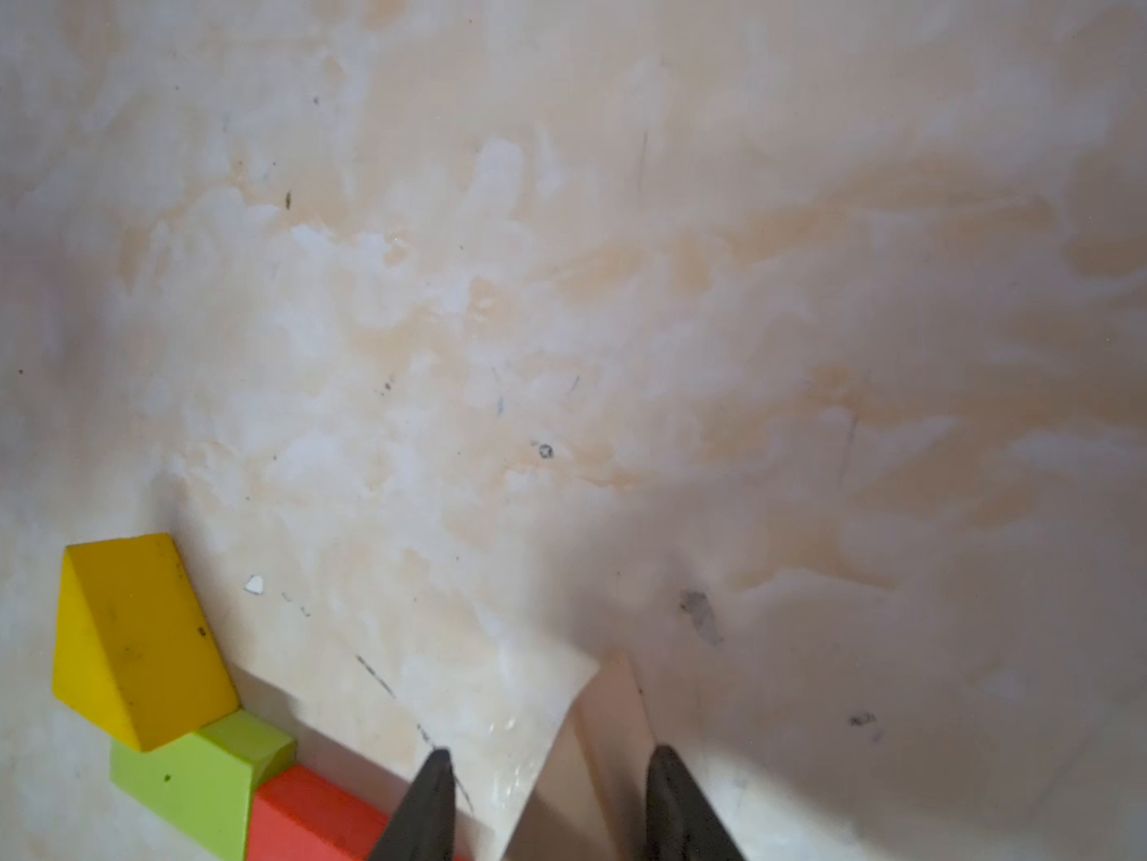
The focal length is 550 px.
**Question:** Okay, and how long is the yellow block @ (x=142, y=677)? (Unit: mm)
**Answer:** 57

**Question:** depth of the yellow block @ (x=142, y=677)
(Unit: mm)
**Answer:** 147

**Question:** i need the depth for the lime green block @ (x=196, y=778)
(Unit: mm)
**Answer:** 152

